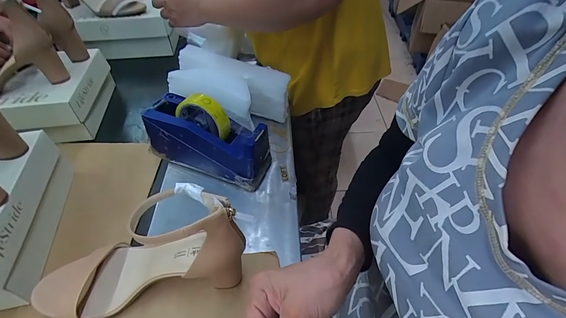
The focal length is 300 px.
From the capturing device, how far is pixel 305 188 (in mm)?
978

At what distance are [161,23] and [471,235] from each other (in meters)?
0.811

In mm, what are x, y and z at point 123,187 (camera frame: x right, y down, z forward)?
(-287, 51, 547)

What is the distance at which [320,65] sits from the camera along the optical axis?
0.639 m

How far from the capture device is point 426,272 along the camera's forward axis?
0.214m

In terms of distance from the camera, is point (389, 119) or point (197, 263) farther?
point (389, 119)

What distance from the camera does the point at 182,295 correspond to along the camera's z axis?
37.5 centimetres

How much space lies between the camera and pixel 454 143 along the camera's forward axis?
202 millimetres

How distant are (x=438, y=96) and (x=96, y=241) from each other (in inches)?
21.93

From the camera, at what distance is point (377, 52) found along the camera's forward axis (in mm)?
710

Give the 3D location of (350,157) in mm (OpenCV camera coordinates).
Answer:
(365, -9, 1652)

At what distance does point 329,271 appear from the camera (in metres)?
0.253

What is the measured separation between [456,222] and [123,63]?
89.8cm

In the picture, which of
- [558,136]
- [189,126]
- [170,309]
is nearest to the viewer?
[558,136]

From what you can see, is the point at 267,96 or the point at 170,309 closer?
the point at 170,309

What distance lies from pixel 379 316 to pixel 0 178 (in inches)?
20.63

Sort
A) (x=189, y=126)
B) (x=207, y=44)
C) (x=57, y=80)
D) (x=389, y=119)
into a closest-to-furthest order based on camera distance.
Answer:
(x=189, y=126)
(x=57, y=80)
(x=207, y=44)
(x=389, y=119)

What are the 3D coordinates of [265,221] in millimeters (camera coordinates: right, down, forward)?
(-28, 96, 470)

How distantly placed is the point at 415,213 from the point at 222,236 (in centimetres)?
18.5

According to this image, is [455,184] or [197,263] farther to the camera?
[197,263]

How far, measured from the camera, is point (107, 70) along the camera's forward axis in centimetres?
71.2

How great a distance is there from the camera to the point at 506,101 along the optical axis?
0.610ft

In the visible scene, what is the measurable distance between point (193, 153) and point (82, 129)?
0.919 ft
